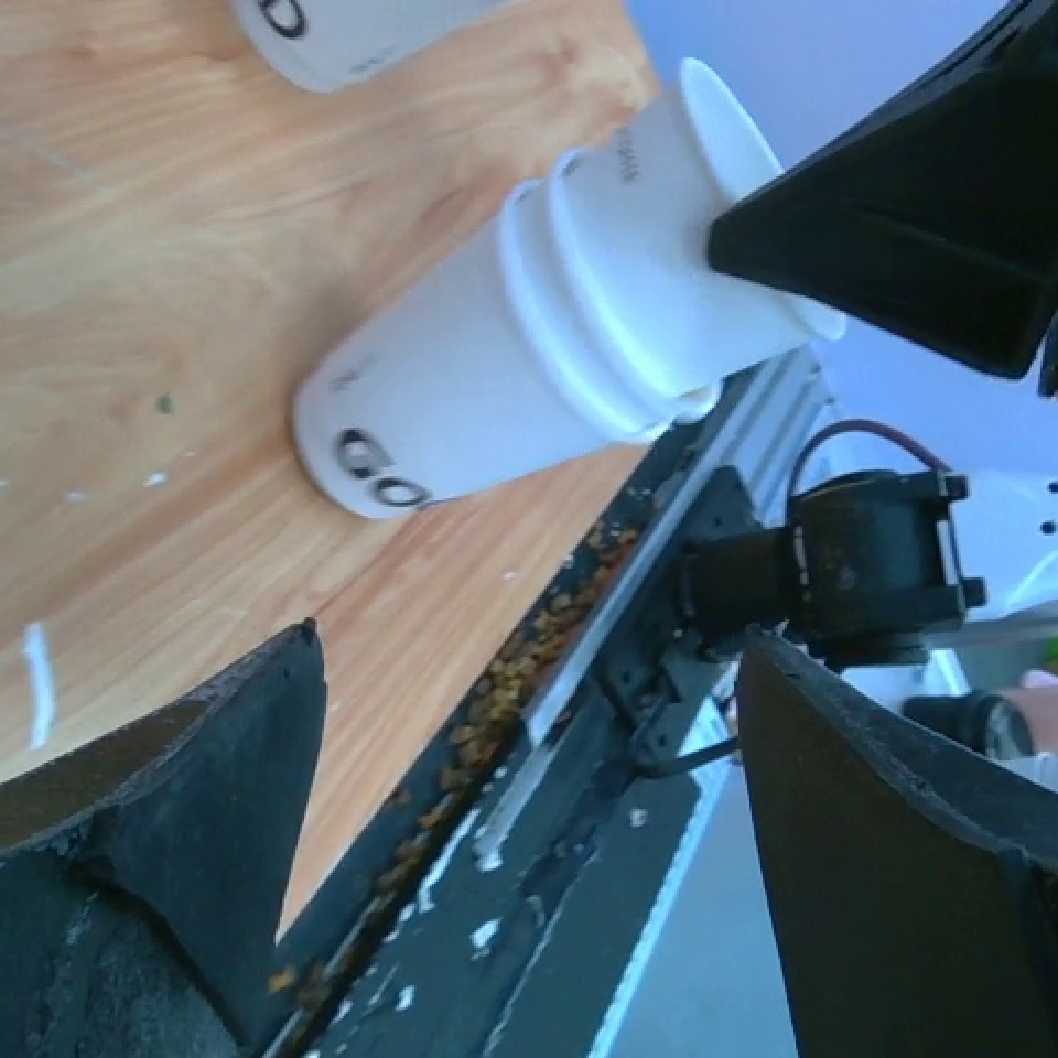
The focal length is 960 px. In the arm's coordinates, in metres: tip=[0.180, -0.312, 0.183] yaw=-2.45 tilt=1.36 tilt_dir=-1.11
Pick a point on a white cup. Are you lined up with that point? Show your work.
White cup: pixel (311, 45)
Where the gripper would land if lowered vertically: (53, 749)
Gap right in the picture ≈ 0.032 m
Gap up in the picture ≈ 0.259 m
Picture right, in the arm's axes = (cos(yaw), sin(yaw)) = (cos(-2.45), sin(-2.45)) = (-0.770, -0.638)
Picture up, in the arm's axes = (-sin(yaw), cos(yaw)) = (0.638, -0.770)
Move = gap right × picture right + gap up × picture up = 0.032 × (-0.770, -0.638) + 0.259 × (0.638, -0.770) = (0.141, -0.220) m
New position = tip + move = (0.180, -0.312) + (0.141, -0.220) = (0.321, -0.532) m
Length of the move = √(0.141² + (-0.220)²) = 0.261 m
Lined up (within 0.02 m)? 0.261 ≥ 0.02, so no
